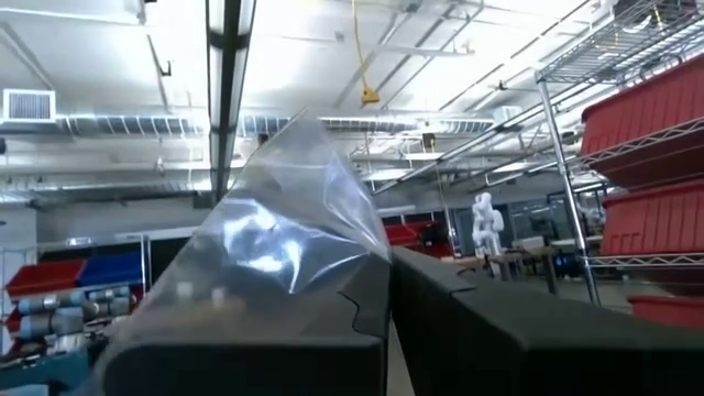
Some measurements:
Depth to the spot at (x=638, y=308), please. Answer in a sentence.
The spot at (x=638, y=308) has a depth from the camera of 1.16 meters.
Less than 5.3 meters between the lens and the spot at (x=139, y=119)? Answer yes or no.
yes
How far is the spot at (x=111, y=133) from where the picture was taken? Answer in a sentence.
The estimated depth of the spot at (x=111, y=133) from the camera is 3.33 meters.
What distance is the spot at (x=261, y=91) from the camera at? Answer in a sentence.
The range from the camera to the spot at (x=261, y=91) is 3.59 meters.
How far is the spot at (x=298, y=56) from me, looking through this camera? Answer in a sentence.
The spot at (x=298, y=56) has a depth from the camera of 3.18 meters.
How far back from the lens is the spot at (x=33, y=205)? Answer in a sentence.
The spot at (x=33, y=205) has a depth from the camera of 4.33 meters.
